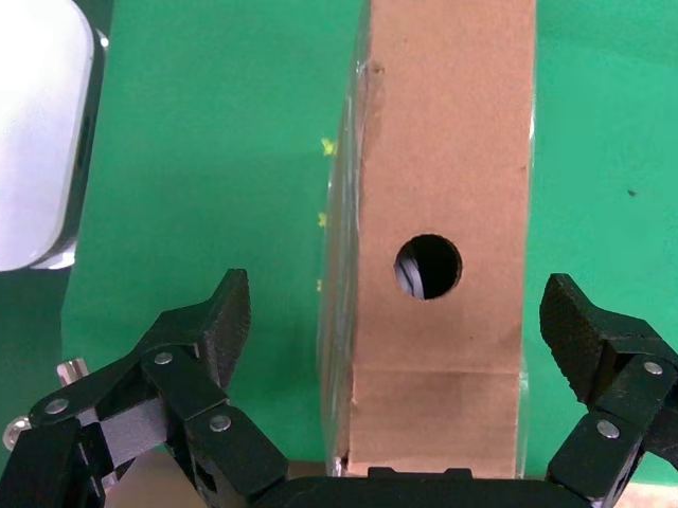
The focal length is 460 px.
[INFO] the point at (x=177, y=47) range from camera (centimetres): 35.1
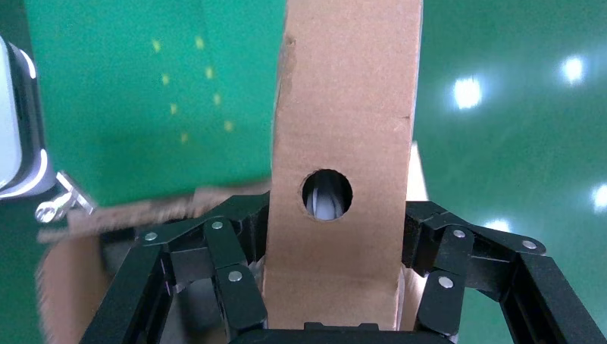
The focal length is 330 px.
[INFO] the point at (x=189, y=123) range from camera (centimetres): 52.7
